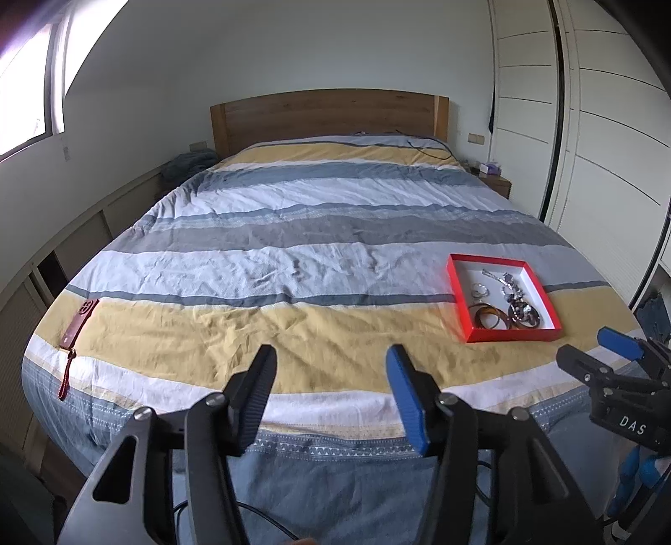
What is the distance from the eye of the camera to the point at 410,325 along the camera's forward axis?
0.399 meters

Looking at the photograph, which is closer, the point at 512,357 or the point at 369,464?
the point at 369,464

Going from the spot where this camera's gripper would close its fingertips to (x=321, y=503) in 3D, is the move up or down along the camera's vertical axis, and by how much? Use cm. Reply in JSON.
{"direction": "down", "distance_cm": 18.6}

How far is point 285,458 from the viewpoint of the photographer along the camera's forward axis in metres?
0.222

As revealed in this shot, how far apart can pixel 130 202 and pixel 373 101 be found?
6.125 ft

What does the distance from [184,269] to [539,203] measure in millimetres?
2005

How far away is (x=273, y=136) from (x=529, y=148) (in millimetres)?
1920

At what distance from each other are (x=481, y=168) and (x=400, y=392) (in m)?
2.228

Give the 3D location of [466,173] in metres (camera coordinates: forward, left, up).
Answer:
(1.254, -0.782, 0.630)

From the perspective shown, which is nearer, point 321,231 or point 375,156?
point 321,231

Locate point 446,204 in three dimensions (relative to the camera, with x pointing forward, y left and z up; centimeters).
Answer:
(80.8, -39.8, 27.0)

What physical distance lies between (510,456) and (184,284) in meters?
0.579

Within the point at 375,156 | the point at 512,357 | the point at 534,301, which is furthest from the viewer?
the point at 375,156

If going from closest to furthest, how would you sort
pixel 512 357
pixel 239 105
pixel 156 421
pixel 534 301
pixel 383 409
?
1. pixel 156 421
2. pixel 383 409
3. pixel 512 357
4. pixel 534 301
5. pixel 239 105

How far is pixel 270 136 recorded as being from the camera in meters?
1.686

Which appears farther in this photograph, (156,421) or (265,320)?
(265,320)

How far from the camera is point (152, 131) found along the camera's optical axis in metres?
1.354

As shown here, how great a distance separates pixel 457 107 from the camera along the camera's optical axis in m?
1.561

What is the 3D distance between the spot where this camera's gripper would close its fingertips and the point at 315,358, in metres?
0.236

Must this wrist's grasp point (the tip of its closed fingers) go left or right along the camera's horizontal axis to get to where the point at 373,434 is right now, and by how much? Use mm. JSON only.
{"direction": "right", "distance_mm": 48}

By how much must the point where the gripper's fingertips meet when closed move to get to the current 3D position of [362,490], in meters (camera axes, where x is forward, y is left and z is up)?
(0.073, -0.033, -0.183)

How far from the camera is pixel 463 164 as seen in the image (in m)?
1.804

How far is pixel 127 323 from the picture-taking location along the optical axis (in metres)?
0.390

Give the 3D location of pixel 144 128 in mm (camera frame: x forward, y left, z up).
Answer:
(1252, 1375, 1123)

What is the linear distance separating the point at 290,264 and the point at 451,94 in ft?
6.690

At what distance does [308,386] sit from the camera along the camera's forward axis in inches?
12.42

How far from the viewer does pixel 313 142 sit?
145.9 centimetres
